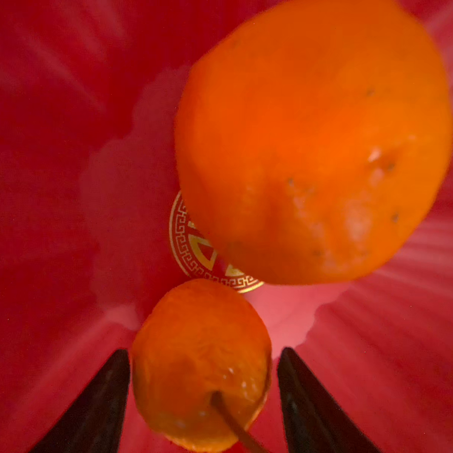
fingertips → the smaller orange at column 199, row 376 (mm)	15
